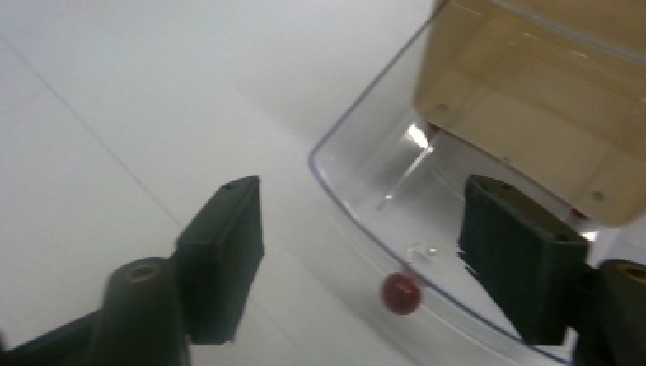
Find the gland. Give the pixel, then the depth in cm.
I can't find the gland in this picture.
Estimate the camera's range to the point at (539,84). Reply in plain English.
The z-distance from the camera to the point at (539,84) is 21.5 cm.
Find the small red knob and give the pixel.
(399,294)
